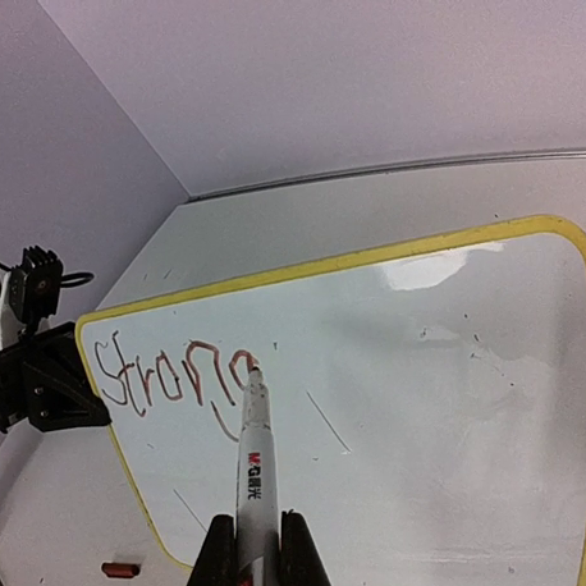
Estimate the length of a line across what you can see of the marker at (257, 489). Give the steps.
Actual size: about 1.0 cm
Endpoints: (237, 489), (277, 489)
Size in the image = 277 - 237 = 40 px
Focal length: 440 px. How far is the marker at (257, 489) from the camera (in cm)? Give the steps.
Distance from the camera = focal length * actual size / size in the image = 440 * 1.0 / 40 = 11.0 cm
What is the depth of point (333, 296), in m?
0.18
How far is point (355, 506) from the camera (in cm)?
20.5
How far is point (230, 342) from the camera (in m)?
0.21
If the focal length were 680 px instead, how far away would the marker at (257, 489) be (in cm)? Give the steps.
Distance from the camera = focal length * actual size / size in the image = 680 * 1.0 / 40 = 17.0 cm
